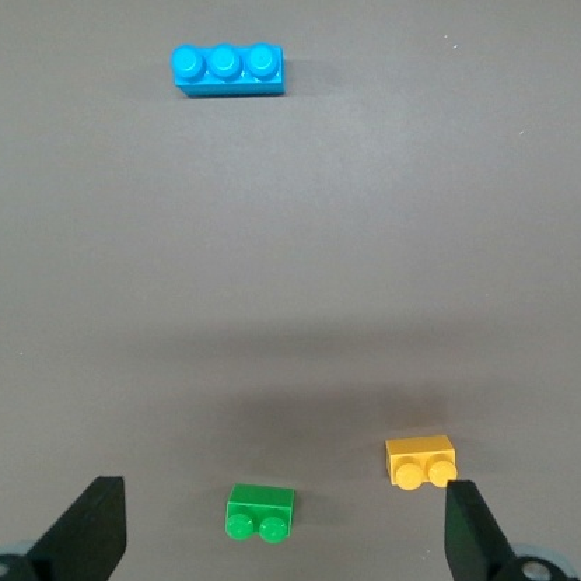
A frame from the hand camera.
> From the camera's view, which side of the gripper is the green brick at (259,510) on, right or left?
Left.
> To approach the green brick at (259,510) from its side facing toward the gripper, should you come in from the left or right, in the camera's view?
Right.
